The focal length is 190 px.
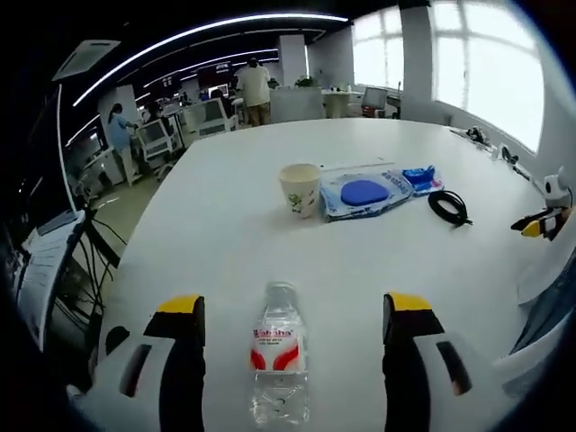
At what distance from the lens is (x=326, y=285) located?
0.238m

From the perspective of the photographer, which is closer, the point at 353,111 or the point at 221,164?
the point at 221,164

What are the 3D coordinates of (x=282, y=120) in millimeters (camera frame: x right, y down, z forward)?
(-106, -789, 1464)

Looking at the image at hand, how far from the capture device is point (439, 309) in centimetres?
18.0

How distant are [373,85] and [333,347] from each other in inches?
168.78

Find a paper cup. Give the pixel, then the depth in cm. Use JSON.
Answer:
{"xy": [300, 188], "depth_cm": 29.6}

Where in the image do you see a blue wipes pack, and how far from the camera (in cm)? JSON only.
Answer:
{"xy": [363, 194], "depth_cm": 36.6}

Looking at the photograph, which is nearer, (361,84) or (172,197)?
(172,197)

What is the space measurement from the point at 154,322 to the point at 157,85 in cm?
373.0

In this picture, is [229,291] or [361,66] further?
[361,66]

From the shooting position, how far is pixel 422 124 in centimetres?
97.2

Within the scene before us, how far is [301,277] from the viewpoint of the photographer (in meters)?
0.252

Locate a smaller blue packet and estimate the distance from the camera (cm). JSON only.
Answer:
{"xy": [418, 176], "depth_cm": 39.2}

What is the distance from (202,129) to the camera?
2.108 metres

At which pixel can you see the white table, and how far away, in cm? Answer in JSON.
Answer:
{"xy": [225, 225], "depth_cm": 34.5}

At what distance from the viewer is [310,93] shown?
1.386 meters

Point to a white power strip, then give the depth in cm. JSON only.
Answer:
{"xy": [360, 166], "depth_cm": 48.8}

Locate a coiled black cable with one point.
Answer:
[448, 206]

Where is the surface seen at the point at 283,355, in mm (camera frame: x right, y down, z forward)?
(-10, 121, 129)

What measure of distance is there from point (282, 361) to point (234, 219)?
0.280m

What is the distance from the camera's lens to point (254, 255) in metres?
0.287

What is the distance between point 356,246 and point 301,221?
0.354 feet

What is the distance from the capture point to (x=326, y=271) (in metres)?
0.256
